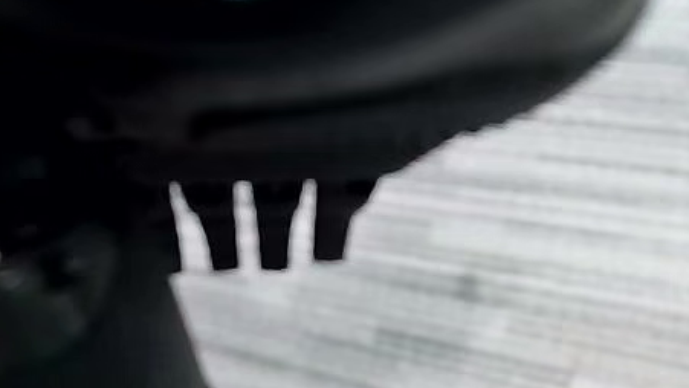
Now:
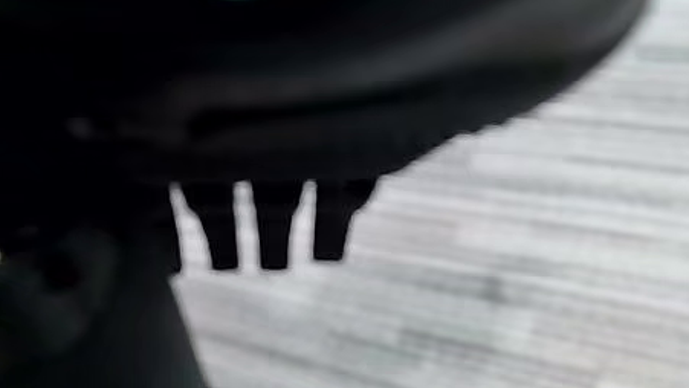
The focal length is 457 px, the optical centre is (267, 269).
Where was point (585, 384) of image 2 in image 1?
[560, 382]
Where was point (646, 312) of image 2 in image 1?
[619, 309]
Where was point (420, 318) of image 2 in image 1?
[396, 318]
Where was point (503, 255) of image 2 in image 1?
[477, 254]
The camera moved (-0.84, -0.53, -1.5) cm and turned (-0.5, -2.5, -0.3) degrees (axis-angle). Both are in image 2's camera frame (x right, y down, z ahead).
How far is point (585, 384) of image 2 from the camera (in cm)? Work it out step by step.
In image 1: (560, 382)
Lens distortion: small
Without the rotation = (560, 382) rotated by (0.5, 2.5, 0.3) degrees = (588, 383)
Parallax in x = 588 − 585 = 3 px, too small to triangulate
Estimated depth ≈ 49.3 cm
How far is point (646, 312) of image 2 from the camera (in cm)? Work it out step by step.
In image 1: (619, 309)
Lens distortion: small
Without the rotation = (619, 309) rotated by (0.5, 2.5, 0.3) degrees = (651, 308)
Parallax in x = 651 − 646 = 5 px, too small to triangulate
Estimated depth ≈ 49.6 cm
